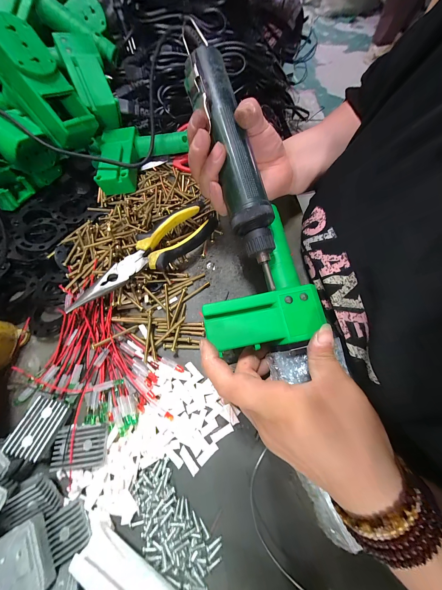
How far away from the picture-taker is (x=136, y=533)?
180 mm

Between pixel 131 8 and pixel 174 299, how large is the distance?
50.5 cm

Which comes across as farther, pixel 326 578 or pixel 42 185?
pixel 42 185

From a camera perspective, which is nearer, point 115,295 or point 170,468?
point 170,468

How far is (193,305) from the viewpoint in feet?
0.844

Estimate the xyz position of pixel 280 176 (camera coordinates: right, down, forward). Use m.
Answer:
(0.066, -0.132, 0.244)

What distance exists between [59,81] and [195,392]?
40.5cm

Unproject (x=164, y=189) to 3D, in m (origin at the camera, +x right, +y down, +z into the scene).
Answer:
(-0.082, -0.153, 0.315)

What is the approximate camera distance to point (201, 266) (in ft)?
0.904

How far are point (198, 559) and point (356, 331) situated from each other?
0.744 ft

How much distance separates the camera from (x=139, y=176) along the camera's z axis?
340 mm

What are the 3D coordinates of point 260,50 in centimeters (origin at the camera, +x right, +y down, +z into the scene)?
(7.3, -45.0, 40.0)

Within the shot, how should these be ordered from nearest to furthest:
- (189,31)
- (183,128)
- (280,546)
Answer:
(280,546) → (189,31) → (183,128)

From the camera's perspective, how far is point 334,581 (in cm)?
16.6

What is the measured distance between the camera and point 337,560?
0.174m

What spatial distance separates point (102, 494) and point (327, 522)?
0.618 ft

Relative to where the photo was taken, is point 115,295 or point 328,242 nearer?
point 328,242

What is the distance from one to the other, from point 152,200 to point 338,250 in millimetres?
249

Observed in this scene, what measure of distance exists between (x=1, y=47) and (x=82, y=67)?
0.096m

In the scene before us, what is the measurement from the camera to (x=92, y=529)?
17.9 cm

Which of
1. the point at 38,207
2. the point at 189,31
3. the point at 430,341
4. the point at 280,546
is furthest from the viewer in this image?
the point at 38,207

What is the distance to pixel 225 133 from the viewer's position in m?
0.203

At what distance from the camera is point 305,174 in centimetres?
26.5
